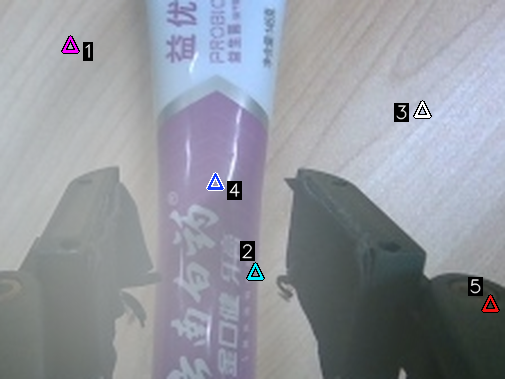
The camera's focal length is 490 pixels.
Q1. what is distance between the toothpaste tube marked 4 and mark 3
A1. 7.0 centimetres

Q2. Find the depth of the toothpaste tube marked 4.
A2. 12.7 centimetres

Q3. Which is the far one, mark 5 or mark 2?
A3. mark 2

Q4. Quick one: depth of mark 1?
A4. 14.6 centimetres

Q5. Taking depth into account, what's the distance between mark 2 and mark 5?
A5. 6.9 centimetres

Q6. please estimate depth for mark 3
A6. 15.7 centimetres

